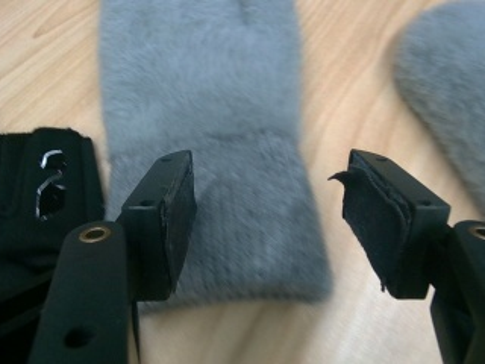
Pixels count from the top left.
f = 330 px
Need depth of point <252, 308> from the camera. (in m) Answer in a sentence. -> Measured from the camera, point <252, 308> is 0.134 meters away.
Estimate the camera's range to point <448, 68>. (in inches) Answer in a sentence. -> Looking through the camera, point <448, 68> is about 5.8 inches away.
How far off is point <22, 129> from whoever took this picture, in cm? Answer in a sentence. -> Point <22, 129> lies at roughly 16.6 centimeters from the camera.
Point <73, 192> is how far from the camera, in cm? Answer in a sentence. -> Along the camera's viewing axis, point <73, 192> is 14.1 centimeters out.
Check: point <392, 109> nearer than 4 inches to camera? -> No
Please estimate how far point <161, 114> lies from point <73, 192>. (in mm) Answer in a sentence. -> The distance of point <161, 114> from point <73, 192> is about 52 millimeters.
